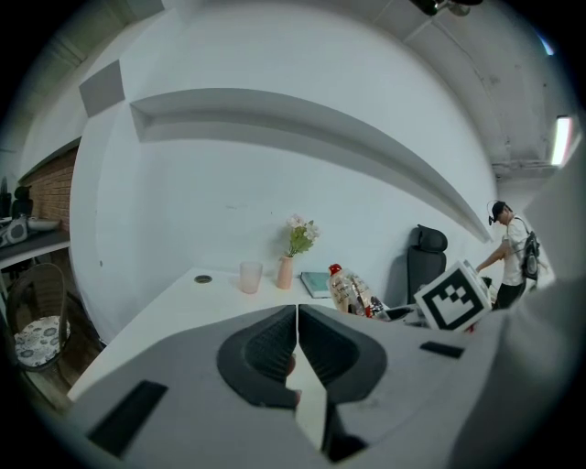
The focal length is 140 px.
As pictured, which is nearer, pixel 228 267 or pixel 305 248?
pixel 305 248

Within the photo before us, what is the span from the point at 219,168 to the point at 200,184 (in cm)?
10.8

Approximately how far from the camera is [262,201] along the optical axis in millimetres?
576

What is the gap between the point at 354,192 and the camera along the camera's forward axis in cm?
65.0

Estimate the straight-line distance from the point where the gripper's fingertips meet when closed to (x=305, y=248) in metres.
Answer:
0.415

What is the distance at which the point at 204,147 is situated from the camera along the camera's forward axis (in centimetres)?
49.4

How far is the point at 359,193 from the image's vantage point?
65.6cm

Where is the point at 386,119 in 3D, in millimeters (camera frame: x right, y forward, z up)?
(441, 467, 546)

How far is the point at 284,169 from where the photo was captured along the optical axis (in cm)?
57.3

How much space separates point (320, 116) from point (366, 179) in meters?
0.389

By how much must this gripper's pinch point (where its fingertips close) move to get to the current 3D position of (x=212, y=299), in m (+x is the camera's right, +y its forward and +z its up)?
(-0.264, 0.267, -0.152)

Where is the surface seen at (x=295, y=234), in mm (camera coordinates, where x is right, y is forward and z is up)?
(5, 505, -2)

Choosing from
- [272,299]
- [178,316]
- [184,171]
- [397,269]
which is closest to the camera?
[178,316]

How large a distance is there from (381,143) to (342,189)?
1.059 ft

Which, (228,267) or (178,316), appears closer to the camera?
(178,316)

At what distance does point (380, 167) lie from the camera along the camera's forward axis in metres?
0.661

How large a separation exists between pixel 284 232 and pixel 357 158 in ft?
1.769

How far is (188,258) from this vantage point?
1.787ft

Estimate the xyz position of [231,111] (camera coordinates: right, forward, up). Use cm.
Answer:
(-29.0, 48.0, 57.1)

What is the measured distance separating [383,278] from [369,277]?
12.8cm

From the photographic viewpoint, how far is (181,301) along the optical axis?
32.0 centimetres

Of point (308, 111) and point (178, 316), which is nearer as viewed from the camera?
point (178, 316)

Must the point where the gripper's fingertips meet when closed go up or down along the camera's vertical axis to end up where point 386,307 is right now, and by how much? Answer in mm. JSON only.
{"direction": "down", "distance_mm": 236}

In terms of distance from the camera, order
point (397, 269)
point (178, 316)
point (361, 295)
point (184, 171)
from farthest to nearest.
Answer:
point (397, 269)
point (184, 171)
point (178, 316)
point (361, 295)

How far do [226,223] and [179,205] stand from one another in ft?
0.799

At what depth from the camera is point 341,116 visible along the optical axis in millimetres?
454

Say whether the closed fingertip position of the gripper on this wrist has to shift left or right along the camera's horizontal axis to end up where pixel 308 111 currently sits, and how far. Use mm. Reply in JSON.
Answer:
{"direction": "right", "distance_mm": 51}
